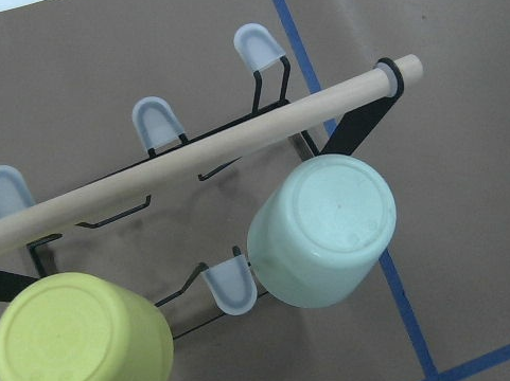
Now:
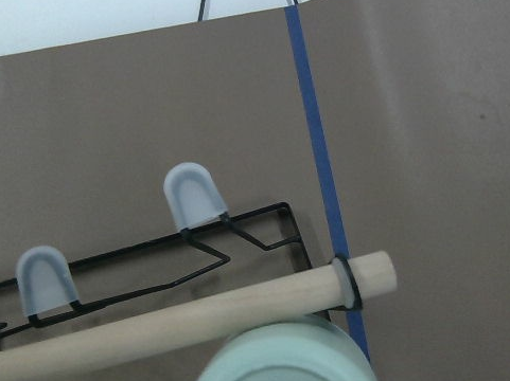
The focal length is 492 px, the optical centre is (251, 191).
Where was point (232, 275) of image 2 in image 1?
[249, 169]
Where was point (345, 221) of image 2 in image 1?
hidden
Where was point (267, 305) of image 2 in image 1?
[340, 97]
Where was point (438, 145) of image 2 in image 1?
[395, 44]
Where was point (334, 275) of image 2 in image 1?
[382, 72]
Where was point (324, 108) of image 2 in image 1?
[299, 25]
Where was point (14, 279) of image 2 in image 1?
hidden
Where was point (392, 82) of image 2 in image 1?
out of view
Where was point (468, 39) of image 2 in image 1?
out of view
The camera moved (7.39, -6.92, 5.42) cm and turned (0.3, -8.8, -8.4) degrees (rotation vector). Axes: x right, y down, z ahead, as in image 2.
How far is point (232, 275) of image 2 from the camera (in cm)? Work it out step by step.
In image 1: (249, 169)
Lens distortion: small
Without the rotation = (249, 169) rotated by (-0.3, 8.8, 8.4) degrees = (328, 177)
Parallax in y = 177 - 275 = -98 px
Pixels from centre = 177 - 191 = -14 px
Depth = (focal length * move down - pixels from centre * move ahead) / parallax = (492 * (-6.92) - (-14) * 5.42) / (-98) = (-3404.64 - (-75.88)) / (-98) = -3328.76 / (-98) = 34.0 cm
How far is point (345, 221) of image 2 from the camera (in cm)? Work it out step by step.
In image 1: hidden, so can't triangulate
Depth: about 34.4 cm
